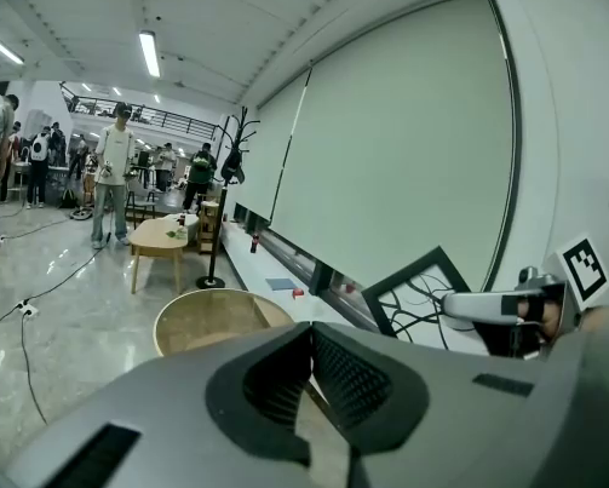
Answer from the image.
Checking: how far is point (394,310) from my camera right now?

192mm

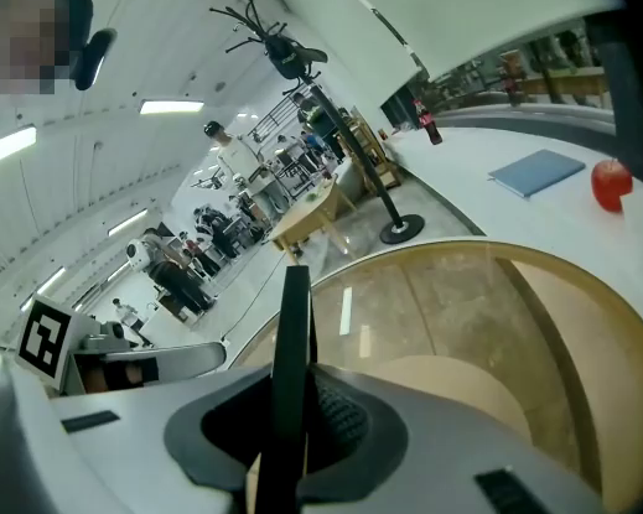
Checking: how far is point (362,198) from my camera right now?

2161mm

